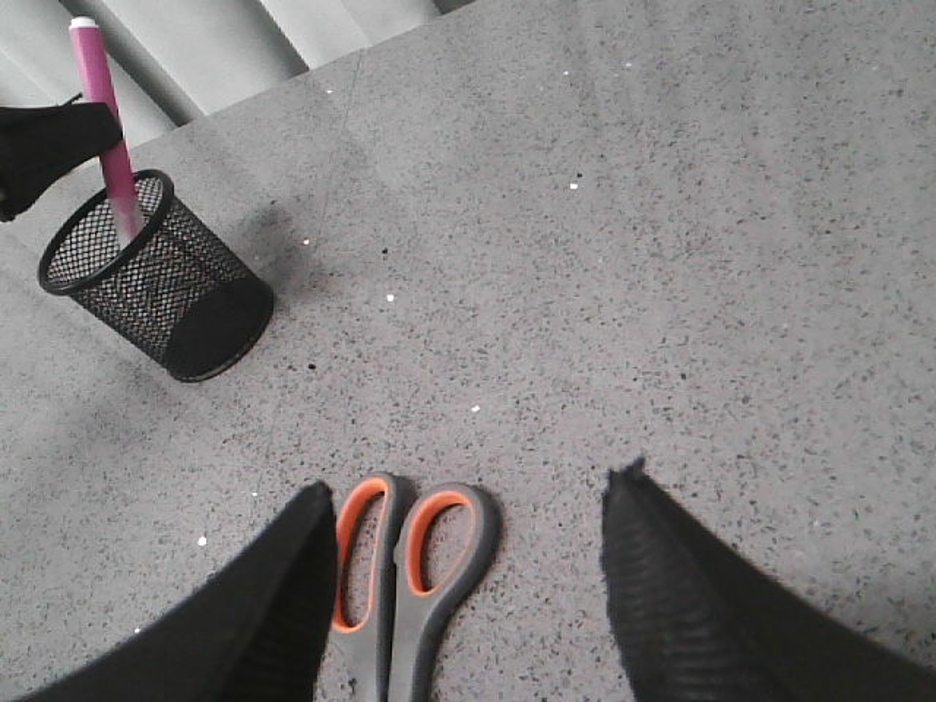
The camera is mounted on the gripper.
1. If the image is given a quarter turn counterclockwise, would the scissors at (391, 647) end up above or below the pink pen at (85, 35)?
above
2. If I poke the right side of the scissors at (391, 647), as seen in the image, does it move closer to the pink pen at (85, 35)?
yes
3. Suppose the image is rotated 180 degrees. Which of the scissors at (391, 647) or the pink pen at (85, 35) would end up nearer the top edge?
the scissors
